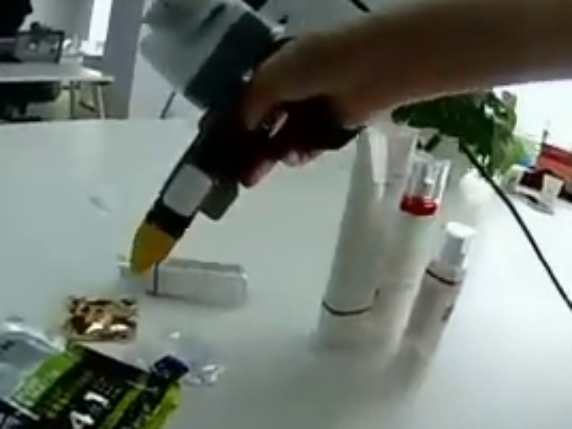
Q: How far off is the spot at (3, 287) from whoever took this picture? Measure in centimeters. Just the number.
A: 35.4
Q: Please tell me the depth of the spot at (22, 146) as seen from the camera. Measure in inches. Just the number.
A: 30.8
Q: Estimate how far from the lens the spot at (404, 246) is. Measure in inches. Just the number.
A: 14.7
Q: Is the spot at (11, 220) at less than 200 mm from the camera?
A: No.
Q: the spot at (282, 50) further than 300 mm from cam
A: No.
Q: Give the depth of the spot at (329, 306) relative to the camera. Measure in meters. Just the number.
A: 0.367
